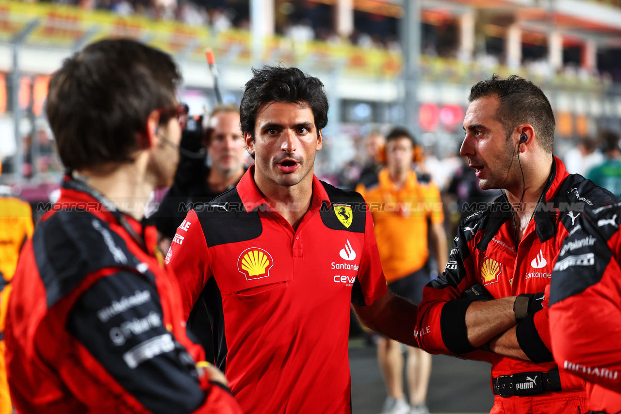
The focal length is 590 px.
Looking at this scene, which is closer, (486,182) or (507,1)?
(486,182)

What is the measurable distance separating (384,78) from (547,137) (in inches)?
379

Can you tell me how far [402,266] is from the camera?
5512mm

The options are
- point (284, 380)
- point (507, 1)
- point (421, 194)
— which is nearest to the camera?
point (284, 380)

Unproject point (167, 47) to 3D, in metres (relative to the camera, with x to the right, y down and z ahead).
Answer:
(-2.38, -2.66, 9.74)

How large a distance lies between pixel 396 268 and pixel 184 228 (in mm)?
3606

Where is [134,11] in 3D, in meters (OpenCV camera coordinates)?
(-4.60, -5.11, 15.30)

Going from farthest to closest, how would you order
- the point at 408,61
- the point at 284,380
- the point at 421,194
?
the point at 408,61
the point at 421,194
the point at 284,380

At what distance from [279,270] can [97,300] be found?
1.02 m

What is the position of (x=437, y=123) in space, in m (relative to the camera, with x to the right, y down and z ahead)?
(2.66, -1.75, 12.27)

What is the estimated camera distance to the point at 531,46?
37.7 metres

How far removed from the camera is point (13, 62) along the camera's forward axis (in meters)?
6.91

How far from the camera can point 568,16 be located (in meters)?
33.7

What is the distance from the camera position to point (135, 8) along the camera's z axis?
16.8 m

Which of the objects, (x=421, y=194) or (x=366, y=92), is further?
(x=366, y=92)

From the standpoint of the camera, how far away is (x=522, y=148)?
2115 mm

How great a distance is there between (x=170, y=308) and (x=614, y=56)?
44399 mm

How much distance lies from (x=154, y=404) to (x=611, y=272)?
1094 millimetres

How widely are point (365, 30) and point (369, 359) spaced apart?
90.4 feet

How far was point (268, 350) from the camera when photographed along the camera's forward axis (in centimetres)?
205

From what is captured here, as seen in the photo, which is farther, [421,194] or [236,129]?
[421,194]

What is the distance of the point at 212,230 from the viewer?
2158 millimetres

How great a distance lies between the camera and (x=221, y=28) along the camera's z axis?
15797 millimetres
